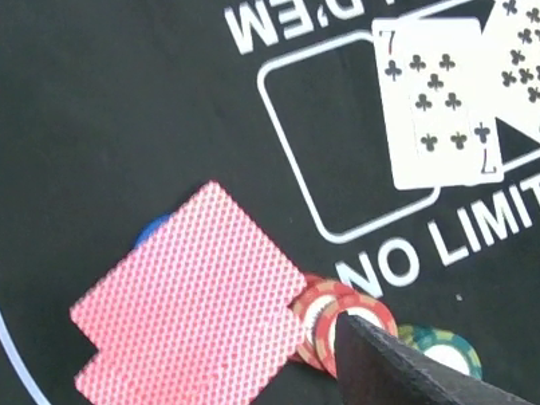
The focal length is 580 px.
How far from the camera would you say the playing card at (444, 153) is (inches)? About 11.5 in from the camera.
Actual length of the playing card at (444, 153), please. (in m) Approximately 0.088 m.
